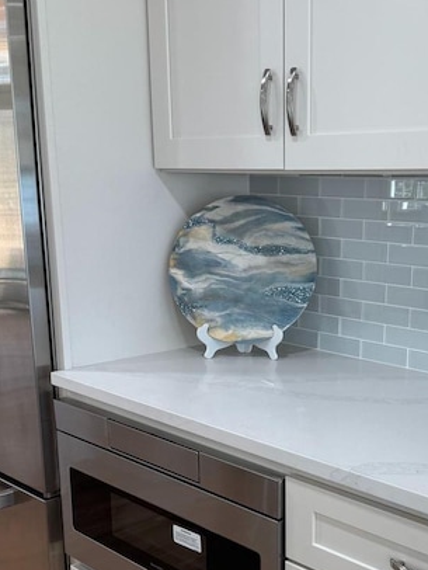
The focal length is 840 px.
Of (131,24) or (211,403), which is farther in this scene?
(131,24)

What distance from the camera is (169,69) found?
2063mm

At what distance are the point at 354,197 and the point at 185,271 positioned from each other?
1.49 ft

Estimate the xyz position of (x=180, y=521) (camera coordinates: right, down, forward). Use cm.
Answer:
(-7, 48, 168)

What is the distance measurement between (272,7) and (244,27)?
9 centimetres

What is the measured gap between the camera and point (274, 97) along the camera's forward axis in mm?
1816

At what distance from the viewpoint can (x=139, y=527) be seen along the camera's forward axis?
1803mm

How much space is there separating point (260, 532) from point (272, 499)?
0.27 feet

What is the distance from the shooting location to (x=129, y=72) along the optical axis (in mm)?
2083

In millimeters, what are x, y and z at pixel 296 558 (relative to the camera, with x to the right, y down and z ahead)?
(142, 476, 1411)

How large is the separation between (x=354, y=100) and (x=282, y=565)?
888mm

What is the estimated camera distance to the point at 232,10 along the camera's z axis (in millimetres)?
1890

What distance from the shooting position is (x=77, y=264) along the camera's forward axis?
2.01m

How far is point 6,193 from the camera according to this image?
6.53ft

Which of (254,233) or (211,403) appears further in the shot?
(254,233)

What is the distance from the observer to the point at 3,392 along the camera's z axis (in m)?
2.12

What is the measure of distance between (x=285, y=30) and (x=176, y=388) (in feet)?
2.53

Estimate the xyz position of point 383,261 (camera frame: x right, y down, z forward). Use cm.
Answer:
(41, -6, 201)

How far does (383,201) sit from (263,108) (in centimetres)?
38

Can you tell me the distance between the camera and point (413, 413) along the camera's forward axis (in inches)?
62.3

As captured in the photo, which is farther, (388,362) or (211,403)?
(388,362)
